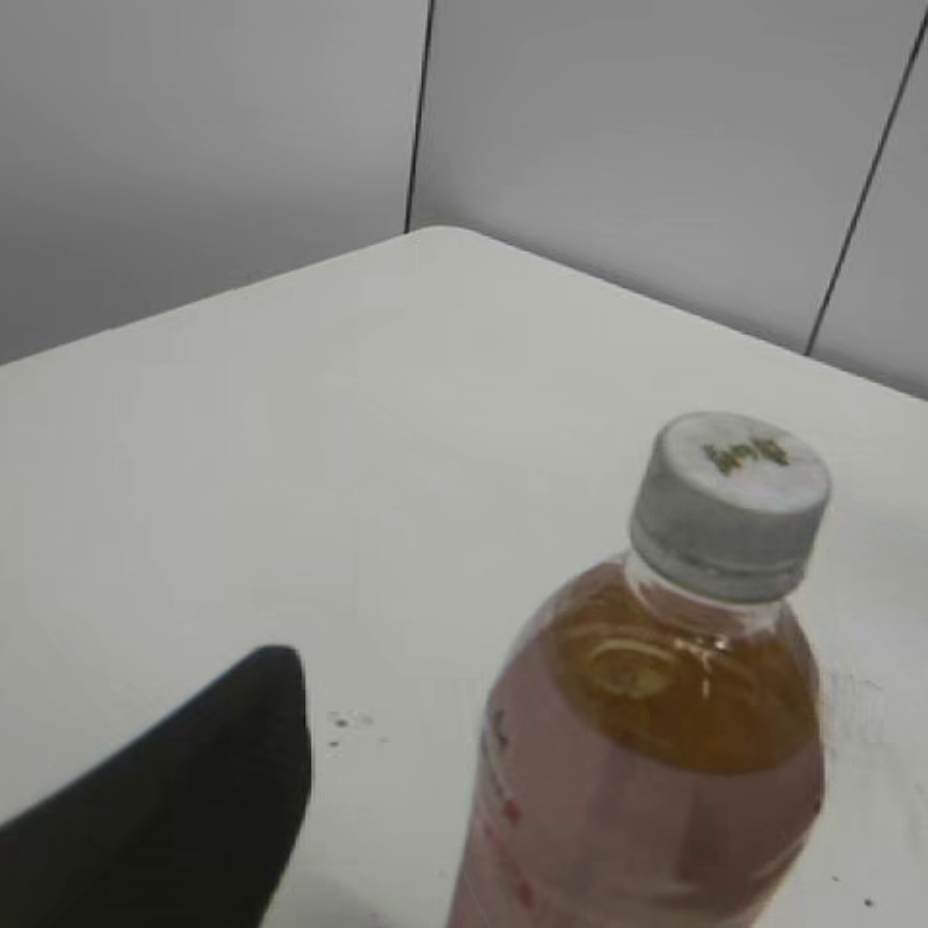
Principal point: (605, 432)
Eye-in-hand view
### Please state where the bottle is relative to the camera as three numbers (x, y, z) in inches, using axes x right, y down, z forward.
(0.3, 2.1, 5.9)

